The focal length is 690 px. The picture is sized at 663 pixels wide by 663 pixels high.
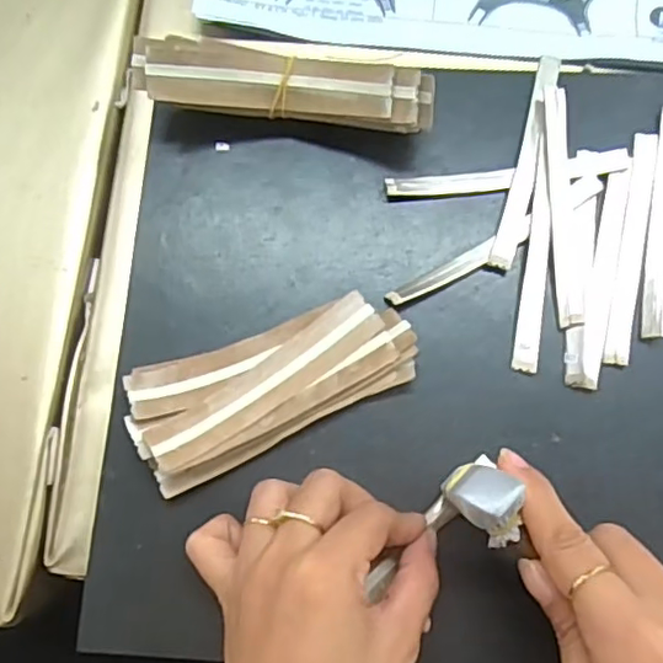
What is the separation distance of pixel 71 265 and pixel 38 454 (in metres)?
0.103

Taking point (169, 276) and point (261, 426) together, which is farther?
point (169, 276)

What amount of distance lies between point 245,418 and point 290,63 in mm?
175

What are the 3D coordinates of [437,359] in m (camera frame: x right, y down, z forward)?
(0.052, 0.014, 0.335)

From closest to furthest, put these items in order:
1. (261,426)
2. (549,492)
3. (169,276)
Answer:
(549,492) → (261,426) → (169,276)

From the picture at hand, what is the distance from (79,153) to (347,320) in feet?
0.610

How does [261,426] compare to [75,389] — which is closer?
[261,426]

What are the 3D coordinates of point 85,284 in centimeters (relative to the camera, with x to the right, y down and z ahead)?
(-13.4, -2.5, 37.5)

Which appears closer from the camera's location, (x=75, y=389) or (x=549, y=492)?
(x=549, y=492)

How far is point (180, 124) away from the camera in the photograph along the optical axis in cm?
36.7

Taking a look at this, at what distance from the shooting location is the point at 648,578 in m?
0.252

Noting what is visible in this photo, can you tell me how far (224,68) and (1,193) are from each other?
14.6cm

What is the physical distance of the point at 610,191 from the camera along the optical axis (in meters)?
0.351

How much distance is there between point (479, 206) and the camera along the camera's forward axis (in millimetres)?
353

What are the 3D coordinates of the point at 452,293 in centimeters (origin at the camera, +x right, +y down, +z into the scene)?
(6.0, -1.9, 34.4)

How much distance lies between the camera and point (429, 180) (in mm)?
353

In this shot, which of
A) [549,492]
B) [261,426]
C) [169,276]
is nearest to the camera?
[549,492]

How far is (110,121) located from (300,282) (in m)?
0.153

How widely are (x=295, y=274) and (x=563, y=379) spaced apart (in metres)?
0.141

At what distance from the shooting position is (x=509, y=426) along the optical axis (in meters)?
0.327

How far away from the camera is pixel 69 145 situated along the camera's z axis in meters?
0.388

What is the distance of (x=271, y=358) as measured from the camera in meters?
0.330

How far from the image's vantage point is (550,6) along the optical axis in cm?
40.1
